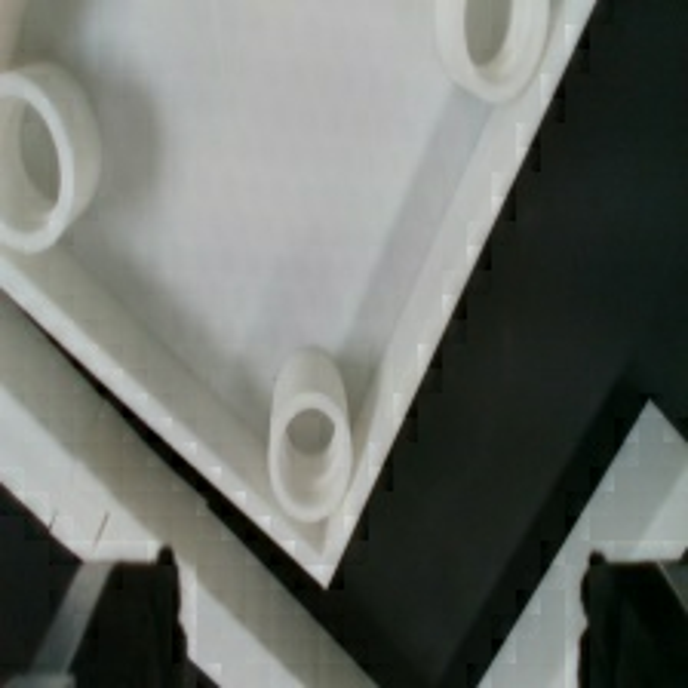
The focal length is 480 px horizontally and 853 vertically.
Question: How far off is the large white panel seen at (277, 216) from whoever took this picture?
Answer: About 188 mm

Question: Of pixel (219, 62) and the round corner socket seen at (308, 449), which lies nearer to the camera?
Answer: Pixel (219, 62)

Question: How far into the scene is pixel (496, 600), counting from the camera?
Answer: About 245 mm

